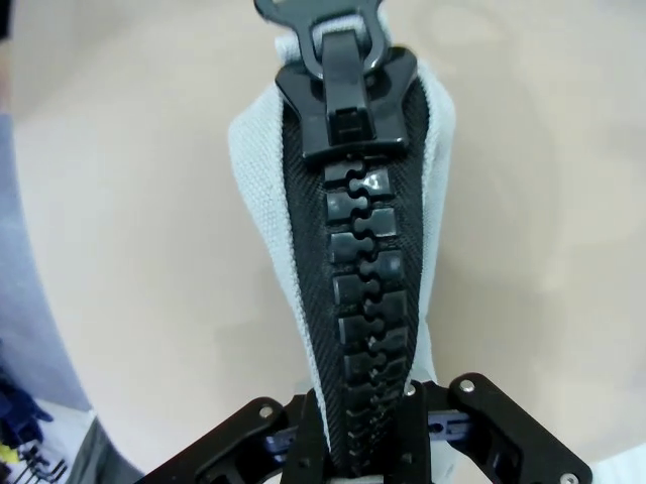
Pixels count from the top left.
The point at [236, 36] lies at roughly 14.8 centimeters from the camera.
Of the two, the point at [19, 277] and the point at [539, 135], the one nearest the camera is the point at [539, 135].
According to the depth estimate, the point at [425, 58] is 14.3 centimeters from the camera.
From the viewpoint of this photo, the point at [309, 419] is 9.2 centimeters away.
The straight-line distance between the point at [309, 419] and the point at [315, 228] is 5.3 centimeters.
